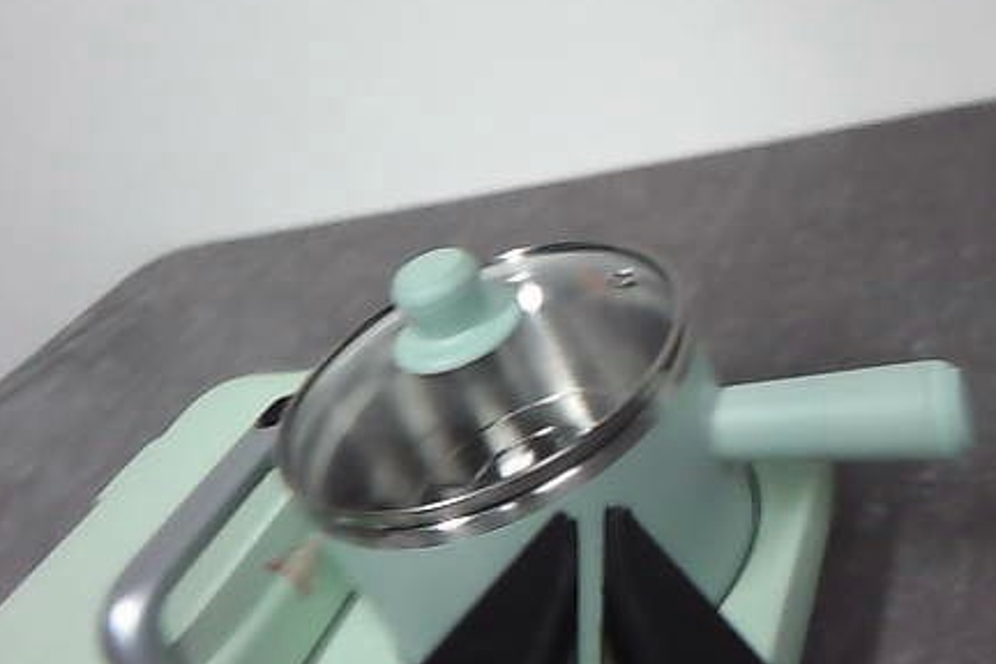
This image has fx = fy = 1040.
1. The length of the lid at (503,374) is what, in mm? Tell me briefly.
The span of the lid at (503,374) along its longest direction is 147 mm.
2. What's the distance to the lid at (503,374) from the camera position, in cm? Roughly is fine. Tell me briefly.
From the lens, the lid at (503,374) is about 37 cm away.
